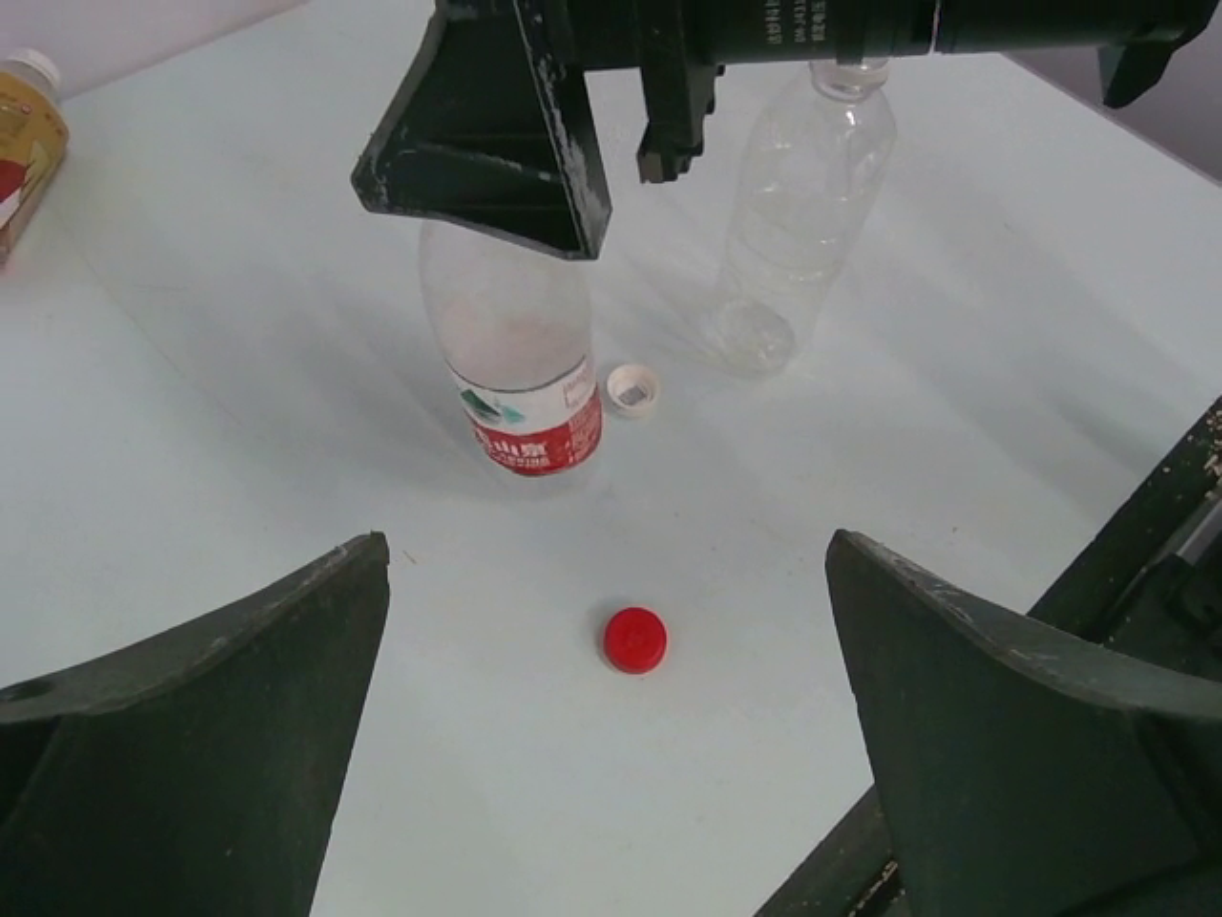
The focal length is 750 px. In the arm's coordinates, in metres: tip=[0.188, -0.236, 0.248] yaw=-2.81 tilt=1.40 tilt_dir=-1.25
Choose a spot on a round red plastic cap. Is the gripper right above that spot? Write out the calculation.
Round red plastic cap: pixel (634, 639)
Going straight down, the gripper lands at: (592, 748)
Offset right in the picture ~ 0.020 m
Offset up in the picture ~ 0.050 m
Picture right, in the arm's axes = (cos(yaw), sin(yaw)) = (cos(-2.81), sin(-2.81)) = (-0.946, -0.326)
Picture up, in the arm's axes = (-sin(yaw), cos(yaw)) = (0.326, -0.946)
Move = offset right * picture right + offset up * picture up = 0.020 * (-0.946, -0.326) + 0.050 * (0.326, -0.946) = (-0.003, -0.054) m
Goal = tip + move = (0.188, -0.236) + (-0.003, -0.054) = (0.185, -0.290) m
Distance to move = sqrt((-0.003)**2 + (-0.054)**2) = 0.054 m
Lined up (within 0.02 m)? 0.054 >= 0.02, so no
